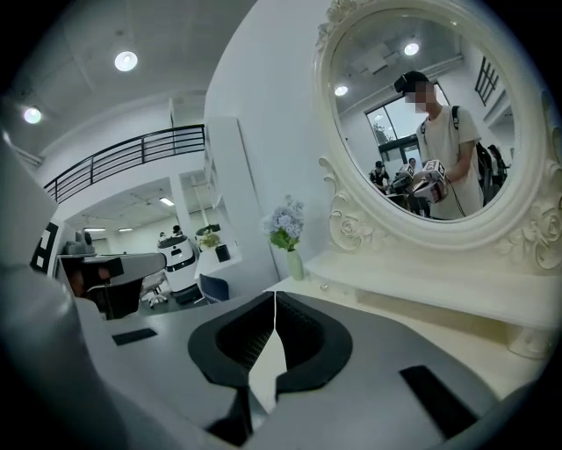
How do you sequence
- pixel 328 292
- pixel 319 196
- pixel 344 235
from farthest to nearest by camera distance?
1. pixel 319 196
2. pixel 344 235
3. pixel 328 292

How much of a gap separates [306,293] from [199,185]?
3.798m

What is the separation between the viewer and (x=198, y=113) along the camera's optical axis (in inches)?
103.34

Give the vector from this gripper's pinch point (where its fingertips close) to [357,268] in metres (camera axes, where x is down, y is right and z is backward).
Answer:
(0.059, 0.219, -0.209)

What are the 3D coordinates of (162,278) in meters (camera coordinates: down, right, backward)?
(0.951, -2.134, -1.892)

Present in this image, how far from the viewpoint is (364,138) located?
28.3 cm

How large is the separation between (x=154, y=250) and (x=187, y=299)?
2592 millimetres

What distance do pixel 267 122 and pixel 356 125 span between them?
50.3 centimetres

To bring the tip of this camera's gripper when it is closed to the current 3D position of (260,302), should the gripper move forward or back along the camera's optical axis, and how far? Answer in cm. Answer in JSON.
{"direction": "back", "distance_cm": 2.0}

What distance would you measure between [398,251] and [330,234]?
22.1 cm

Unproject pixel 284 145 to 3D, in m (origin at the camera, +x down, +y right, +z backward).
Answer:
(-0.374, 0.027, -0.560)

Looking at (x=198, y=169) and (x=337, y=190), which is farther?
(x=198, y=169)

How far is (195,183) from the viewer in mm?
3143

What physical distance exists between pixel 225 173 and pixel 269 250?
0.671 metres

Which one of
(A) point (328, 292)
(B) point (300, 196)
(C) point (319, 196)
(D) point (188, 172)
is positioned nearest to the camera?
(A) point (328, 292)

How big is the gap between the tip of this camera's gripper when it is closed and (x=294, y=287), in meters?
0.405

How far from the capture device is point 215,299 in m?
0.512

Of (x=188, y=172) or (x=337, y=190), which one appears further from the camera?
(x=188, y=172)

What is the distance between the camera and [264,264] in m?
1.023

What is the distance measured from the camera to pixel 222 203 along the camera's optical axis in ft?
4.134

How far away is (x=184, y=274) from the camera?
1.757 m

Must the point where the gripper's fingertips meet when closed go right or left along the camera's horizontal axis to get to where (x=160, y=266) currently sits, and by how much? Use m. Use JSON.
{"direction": "left", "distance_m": 0.146}

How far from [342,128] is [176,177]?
3.075m

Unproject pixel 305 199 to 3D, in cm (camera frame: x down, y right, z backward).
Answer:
(-11.5, 11.7, -56.8)

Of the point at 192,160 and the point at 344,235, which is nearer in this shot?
the point at 344,235

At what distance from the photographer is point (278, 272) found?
3.516 feet

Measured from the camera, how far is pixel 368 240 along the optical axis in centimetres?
33.6
